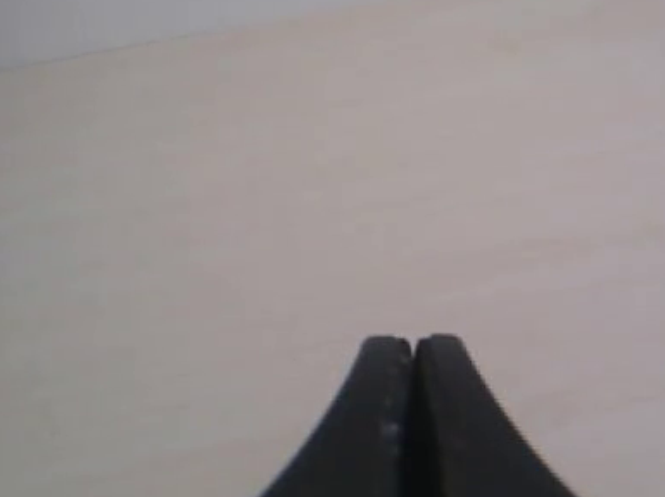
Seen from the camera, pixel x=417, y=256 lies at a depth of 409 millimeters.
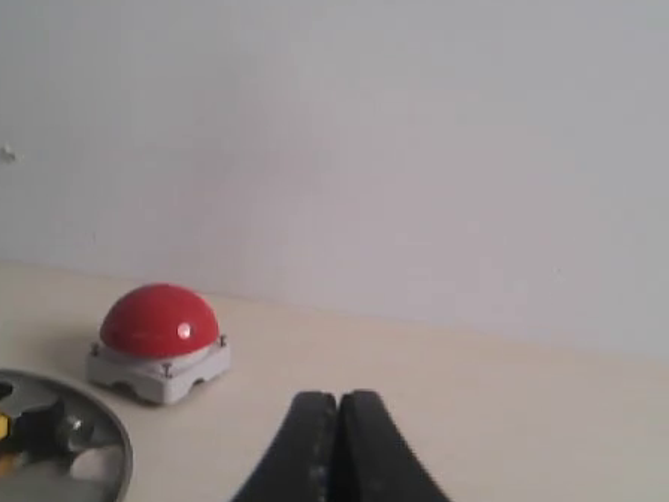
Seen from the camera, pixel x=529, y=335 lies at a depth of 703 millimeters.
